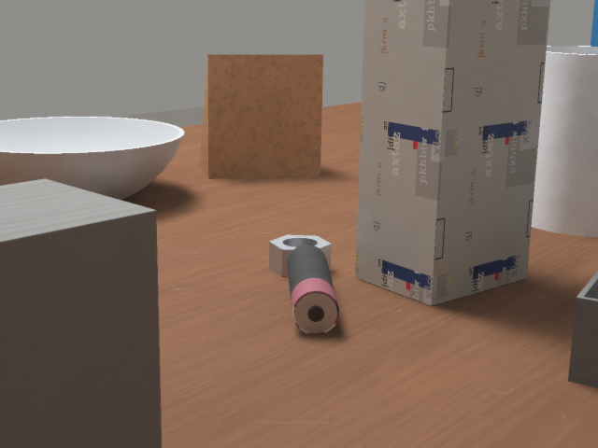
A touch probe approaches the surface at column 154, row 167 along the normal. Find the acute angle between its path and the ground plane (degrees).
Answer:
34 deg.
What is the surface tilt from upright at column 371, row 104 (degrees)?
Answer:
0 deg.
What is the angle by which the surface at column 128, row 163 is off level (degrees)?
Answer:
63 deg.
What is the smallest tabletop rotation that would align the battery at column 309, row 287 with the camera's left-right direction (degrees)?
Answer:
87 deg.
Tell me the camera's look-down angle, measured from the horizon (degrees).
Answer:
15 deg.
